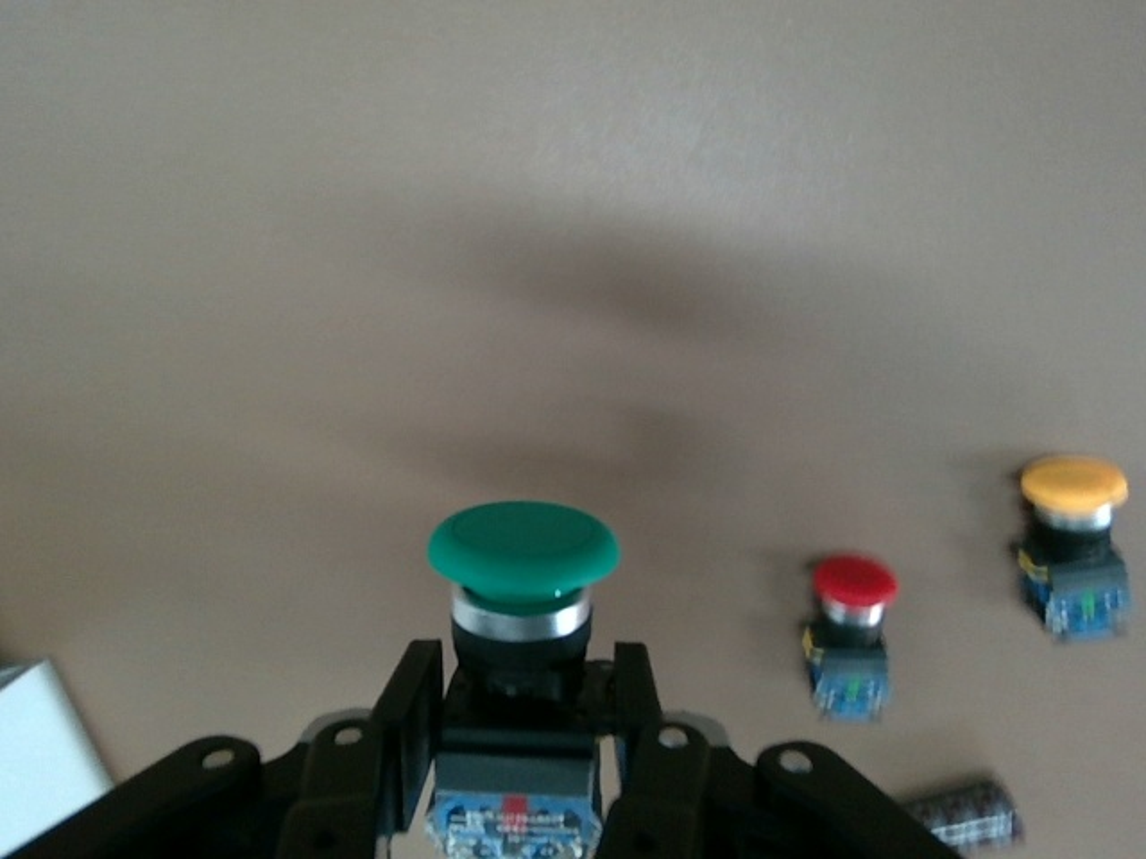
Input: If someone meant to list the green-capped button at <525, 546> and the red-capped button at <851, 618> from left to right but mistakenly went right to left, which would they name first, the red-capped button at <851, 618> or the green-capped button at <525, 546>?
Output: the red-capped button
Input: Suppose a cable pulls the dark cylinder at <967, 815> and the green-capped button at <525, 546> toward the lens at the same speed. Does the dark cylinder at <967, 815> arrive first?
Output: no
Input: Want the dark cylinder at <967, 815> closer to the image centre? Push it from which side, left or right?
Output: right
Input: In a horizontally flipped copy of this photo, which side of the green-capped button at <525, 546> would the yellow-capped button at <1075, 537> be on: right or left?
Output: left
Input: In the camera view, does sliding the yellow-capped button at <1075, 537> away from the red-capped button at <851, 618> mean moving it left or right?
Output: right
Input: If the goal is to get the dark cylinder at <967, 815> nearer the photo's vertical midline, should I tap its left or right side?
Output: right
